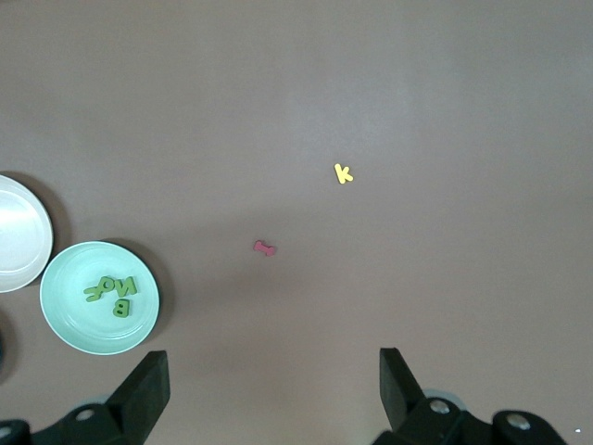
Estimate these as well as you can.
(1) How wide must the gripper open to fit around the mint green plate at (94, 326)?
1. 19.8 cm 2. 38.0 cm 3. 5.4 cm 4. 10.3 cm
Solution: 1.
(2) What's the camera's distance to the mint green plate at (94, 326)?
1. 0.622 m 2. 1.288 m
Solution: 1.
